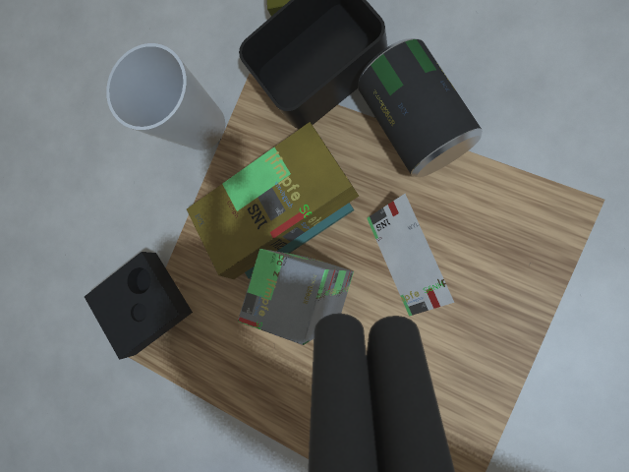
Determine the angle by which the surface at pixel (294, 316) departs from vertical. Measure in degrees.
90 degrees

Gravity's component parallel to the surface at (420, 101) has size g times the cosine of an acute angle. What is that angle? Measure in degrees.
88 degrees

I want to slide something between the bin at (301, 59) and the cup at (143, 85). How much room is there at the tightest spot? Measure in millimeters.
47mm

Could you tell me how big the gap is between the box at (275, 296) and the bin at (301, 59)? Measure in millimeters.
139mm

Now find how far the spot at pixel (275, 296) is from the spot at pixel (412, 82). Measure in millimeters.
223mm

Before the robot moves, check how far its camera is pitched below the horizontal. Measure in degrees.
76 degrees

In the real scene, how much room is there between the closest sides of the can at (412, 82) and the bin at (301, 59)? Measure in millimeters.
12mm

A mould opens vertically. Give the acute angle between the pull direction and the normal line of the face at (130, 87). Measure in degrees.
84 degrees

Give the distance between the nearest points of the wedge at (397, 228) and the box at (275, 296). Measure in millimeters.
34mm

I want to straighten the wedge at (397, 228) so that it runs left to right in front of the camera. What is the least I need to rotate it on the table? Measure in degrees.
68 degrees

